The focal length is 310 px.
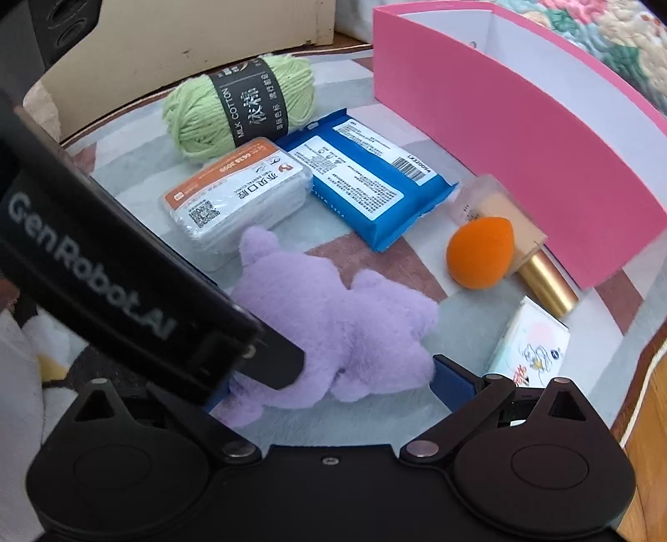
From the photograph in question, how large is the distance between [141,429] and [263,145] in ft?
0.618

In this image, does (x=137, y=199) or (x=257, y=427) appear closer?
(x=257, y=427)

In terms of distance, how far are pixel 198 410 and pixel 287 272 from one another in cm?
8.2

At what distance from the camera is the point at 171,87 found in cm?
31.5

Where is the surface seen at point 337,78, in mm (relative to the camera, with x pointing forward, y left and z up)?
(317, -9, 255)

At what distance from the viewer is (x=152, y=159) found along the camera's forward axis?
0.241m

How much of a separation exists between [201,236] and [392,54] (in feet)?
0.763

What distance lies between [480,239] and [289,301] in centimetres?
11.2

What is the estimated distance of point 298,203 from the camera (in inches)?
7.80

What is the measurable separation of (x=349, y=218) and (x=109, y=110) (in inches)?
15.54

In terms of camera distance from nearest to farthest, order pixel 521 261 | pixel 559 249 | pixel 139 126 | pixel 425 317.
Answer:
pixel 425 317, pixel 521 261, pixel 559 249, pixel 139 126

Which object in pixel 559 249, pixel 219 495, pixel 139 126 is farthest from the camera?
pixel 139 126

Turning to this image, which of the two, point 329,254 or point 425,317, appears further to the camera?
point 329,254

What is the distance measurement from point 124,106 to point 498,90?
0.439 m

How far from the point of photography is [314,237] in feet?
0.671

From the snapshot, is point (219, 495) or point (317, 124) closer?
point (219, 495)

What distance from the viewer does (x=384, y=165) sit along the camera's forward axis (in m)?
0.202

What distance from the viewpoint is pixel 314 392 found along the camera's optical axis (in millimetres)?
129

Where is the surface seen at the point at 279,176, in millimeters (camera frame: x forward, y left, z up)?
(183, 32, 69)

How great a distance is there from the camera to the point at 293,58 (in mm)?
191

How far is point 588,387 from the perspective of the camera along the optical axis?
0.524ft

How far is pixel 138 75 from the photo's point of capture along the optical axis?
279 millimetres

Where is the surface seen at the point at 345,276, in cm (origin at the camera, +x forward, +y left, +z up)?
(19.2, -0.9, 0.7)
